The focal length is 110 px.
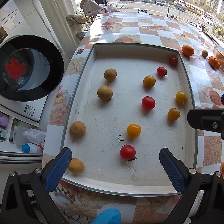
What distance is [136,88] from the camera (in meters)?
0.196

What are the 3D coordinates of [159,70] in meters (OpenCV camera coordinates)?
(0.096, -0.087, 0.192)

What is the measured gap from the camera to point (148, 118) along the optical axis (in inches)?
6.80

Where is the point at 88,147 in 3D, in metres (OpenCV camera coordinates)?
(-0.041, 0.059, 0.169)

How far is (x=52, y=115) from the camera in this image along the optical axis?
20.7 cm

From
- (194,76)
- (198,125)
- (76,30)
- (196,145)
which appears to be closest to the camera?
(198,125)

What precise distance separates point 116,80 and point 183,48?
0.743ft

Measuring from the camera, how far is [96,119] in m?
0.185

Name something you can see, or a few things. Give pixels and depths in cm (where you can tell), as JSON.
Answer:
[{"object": "washing machine", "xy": [26, 69]}, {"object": "red tomato", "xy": [128, 152], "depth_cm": 14.1}, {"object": "shallow white tray", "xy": [187, 96], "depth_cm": 16.1}]

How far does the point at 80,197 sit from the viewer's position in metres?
0.138

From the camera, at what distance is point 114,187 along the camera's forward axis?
0.135m

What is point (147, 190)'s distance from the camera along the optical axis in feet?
0.414

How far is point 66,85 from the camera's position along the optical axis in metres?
0.229

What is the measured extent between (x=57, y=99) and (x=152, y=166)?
0.233 metres

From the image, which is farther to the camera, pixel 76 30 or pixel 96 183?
pixel 76 30

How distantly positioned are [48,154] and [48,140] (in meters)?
0.028

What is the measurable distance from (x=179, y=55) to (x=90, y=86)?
0.215m

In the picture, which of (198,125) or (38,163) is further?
(38,163)
